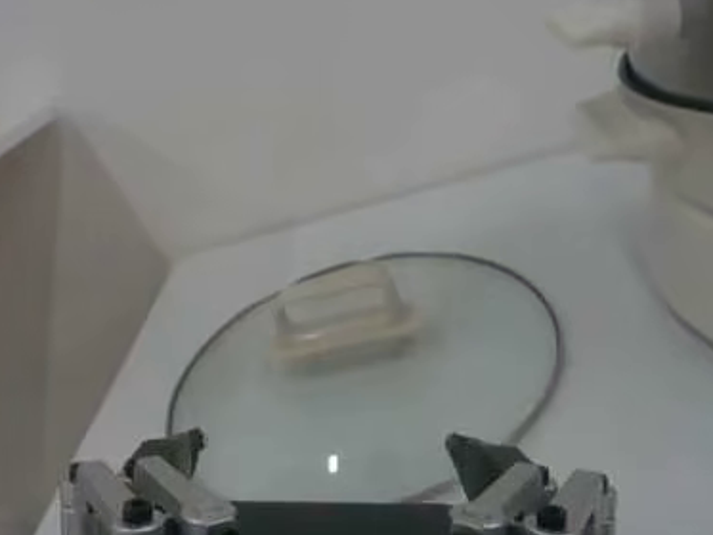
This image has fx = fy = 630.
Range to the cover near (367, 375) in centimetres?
43.8 centimetres

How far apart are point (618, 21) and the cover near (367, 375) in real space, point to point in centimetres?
25.7 centimetres

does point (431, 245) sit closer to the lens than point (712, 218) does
no

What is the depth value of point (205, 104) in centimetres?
64.1 centimetres

